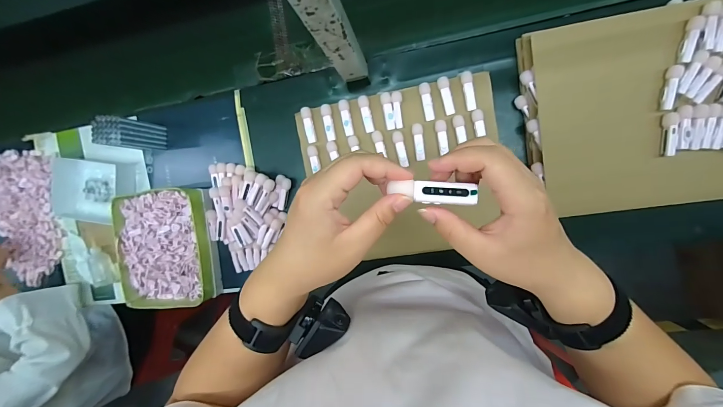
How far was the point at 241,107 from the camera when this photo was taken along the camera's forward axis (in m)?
0.641

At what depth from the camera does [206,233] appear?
0.645 m

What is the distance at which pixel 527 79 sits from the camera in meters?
0.523

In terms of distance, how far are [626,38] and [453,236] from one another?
0.543 meters

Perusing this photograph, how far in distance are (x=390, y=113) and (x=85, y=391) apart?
1.041 meters

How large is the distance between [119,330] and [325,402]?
1004mm

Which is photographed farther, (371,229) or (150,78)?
(150,78)

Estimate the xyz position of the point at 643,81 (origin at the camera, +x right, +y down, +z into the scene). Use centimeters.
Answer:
(44.6, -19.2, 50.7)

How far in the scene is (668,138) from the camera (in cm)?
48.7

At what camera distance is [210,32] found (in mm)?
759

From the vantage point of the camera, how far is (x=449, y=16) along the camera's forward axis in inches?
28.09

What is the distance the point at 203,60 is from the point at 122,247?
46.8 cm

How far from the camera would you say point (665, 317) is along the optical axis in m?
1.161

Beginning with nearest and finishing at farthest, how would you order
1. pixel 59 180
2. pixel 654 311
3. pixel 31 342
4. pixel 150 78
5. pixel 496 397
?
1. pixel 496 397
2. pixel 31 342
3. pixel 59 180
4. pixel 150 78
5. pixel 654 311

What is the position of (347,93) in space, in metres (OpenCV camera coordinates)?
(-0.026, -0.207, 0.603)

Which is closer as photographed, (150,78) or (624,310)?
(624,310)

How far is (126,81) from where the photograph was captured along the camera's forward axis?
742mm

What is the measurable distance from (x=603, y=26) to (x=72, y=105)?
3.539 feet

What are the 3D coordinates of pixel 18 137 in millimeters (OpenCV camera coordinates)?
(-772, -149, 724)

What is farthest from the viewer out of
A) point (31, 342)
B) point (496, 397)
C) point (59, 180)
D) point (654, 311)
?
point (654, 311)

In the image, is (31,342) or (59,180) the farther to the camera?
(59,180)

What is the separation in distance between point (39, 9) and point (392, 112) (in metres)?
0.982

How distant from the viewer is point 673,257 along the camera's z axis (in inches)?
44.64
